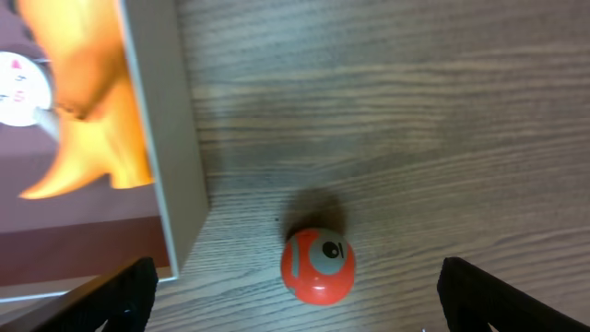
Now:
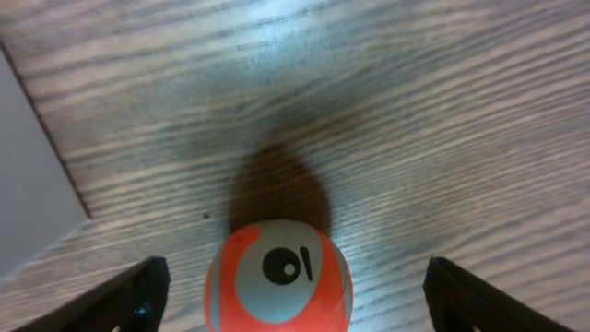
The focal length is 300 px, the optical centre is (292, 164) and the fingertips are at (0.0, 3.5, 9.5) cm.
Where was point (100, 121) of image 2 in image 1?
[231, 159]
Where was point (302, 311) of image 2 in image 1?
[339, 271]
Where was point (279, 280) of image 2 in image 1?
[330, 256]
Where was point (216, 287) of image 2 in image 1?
[296, 255]
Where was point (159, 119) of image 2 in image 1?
[265, 164]
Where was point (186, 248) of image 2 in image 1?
[260, 236]
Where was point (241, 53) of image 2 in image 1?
[318, 139]
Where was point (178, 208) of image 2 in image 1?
[262, 213]
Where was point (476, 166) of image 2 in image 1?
[424, 215]
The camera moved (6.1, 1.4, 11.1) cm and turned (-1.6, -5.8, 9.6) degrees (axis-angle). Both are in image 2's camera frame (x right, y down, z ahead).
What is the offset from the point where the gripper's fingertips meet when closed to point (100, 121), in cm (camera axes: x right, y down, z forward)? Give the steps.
In image 1: (231, 159)
Lens distortion: small
Without the rotation = (231, 159) rotated by (1.6, 5.8, -9.6) degrees = (261, 158)
Parallax in x = 261 − 100 = 161 px
Pixels from centre = 261 − 292 = -31 px
Depth = (focal length × move right − pixels from centre × move ahead) / parallax = (300 × 6.1 − (-31) × 11.1) / 161 = (1830 − (-344.1)) / 161 = 2174.1 / 161 = 13.5 cm
Right of the camera = (x − centre x) × depth / focal length = (100 − 292) × 13.5 / 300 = -8.6 cm
Down from the camera = (y − centre y) × depth / focal length = (121 − 164) × 13.5 / 300 = -1.9 cm
From the fingertips = (right, down, depth) − fingertips = (-8.6, -1.9, 13.5) − (0.0, 3.5, 9.5) = (-8.6, -5.4, 4.0) cm
Between the fingers? no
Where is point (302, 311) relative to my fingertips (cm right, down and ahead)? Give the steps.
In image 1: (339, 271)
Lens distortion: small
Without the rotation = (339, 271) rotated by (1.6, 5.8, -9.6) degrees = (387, 252)
Parallax in x = 387 − 302 = 85 px
Pixels from centre = 387 − 292 = 95 px
Depth = (focal length × move right − pixels from centre × move ahead) / parallax = (300 × 6.1 − 95 × 11.1) / 85 = (1830 − 1054.5) / 85 = 775.5 / 85 = 9.1 cm
Right of the camera = (x − centre x) × depth / focal length = (302 − 292) × 9.1 / 300 = 0.3 cm
Down from the camera = (y − centre y) × depth / focal length = (311 − 164) × 9.1 / 300 = 4.5 cm
From the fingertips = (right, down, depth) − fingertips = (0.3, 4.5, 9.1) − (0.0, 3.5, 9.5) = (0.3, 1.0, -0.4) cm
Between the fingers? yes
